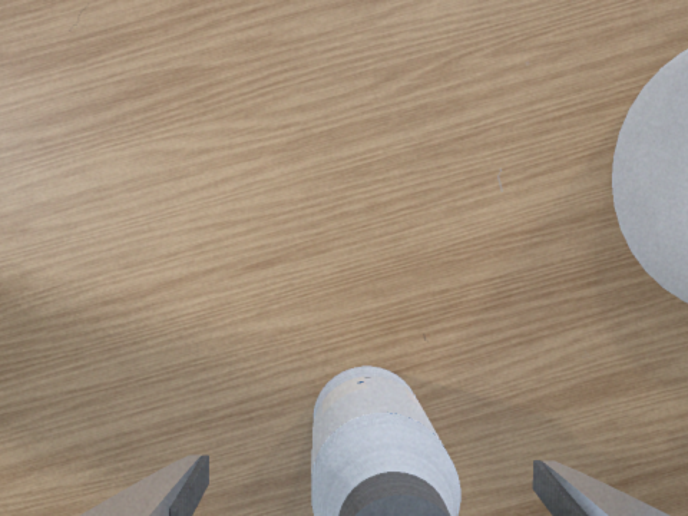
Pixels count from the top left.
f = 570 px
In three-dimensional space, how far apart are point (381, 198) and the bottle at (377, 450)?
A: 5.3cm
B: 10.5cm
B
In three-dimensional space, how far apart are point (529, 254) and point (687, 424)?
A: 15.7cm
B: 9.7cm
B
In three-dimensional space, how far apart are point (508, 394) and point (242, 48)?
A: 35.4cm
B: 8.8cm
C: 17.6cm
C
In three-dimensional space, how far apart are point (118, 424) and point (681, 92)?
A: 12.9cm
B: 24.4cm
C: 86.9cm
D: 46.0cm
B
